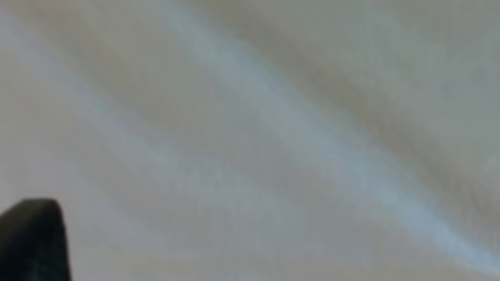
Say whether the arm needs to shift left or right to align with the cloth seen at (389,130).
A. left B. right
B

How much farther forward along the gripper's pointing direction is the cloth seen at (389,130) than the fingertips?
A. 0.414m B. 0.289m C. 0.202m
C

